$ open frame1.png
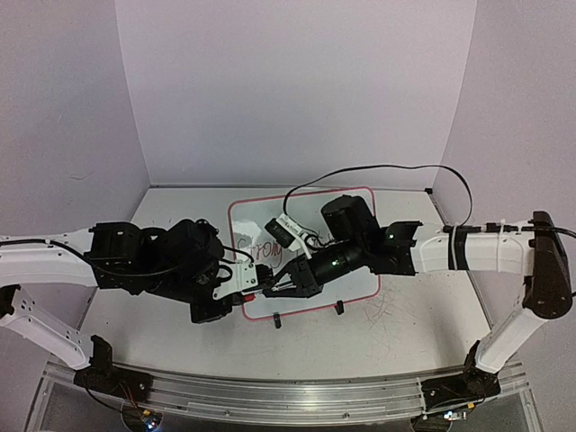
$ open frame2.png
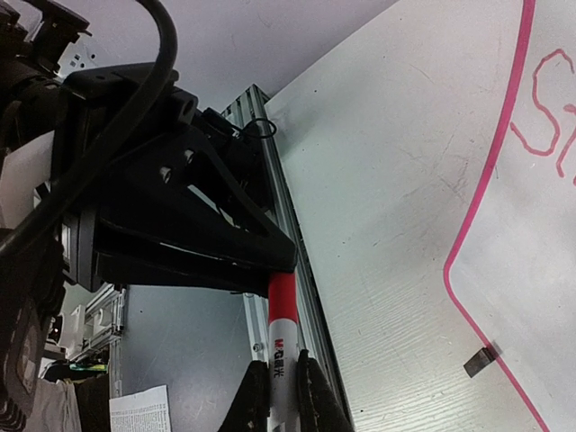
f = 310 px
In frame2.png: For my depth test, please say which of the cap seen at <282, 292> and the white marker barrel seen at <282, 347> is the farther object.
I'd go with the cap.
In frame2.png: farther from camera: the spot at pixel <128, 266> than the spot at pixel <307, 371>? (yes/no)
Yes.
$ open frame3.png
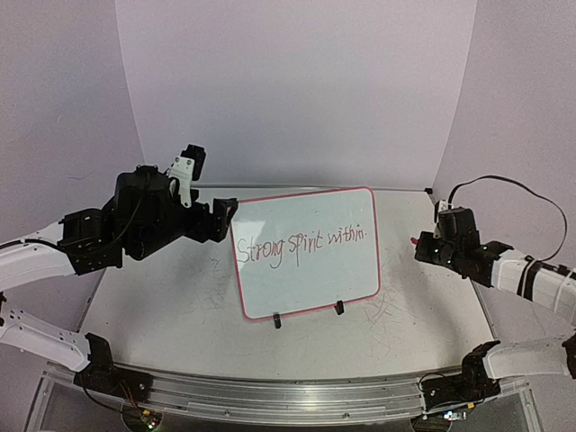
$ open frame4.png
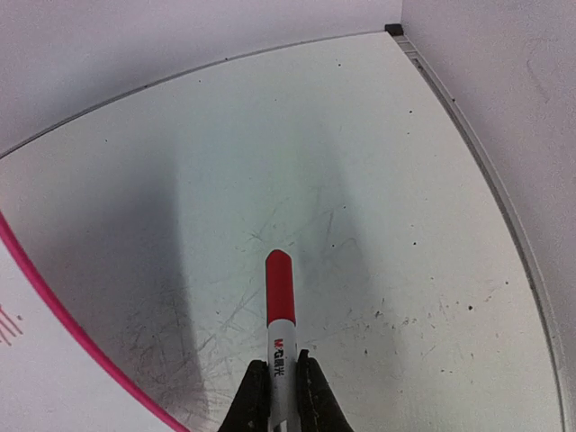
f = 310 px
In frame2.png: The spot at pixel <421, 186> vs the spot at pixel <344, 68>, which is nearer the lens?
That would be the spot at pixel <421, 186>.
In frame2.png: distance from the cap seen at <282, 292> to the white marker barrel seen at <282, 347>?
Around 2.7 centimeters.
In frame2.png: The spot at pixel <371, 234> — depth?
The depth is 32.6 centimeters.
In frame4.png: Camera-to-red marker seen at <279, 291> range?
It's 12.3 centimeters away.
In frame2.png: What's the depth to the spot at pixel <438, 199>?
Close to 28.7 centimeters.
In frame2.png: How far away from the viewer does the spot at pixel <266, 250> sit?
12.7 centimeters, roughly.
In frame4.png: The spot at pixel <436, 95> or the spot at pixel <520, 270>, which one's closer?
The spot at pixel <520, 270> is closer to the camera.
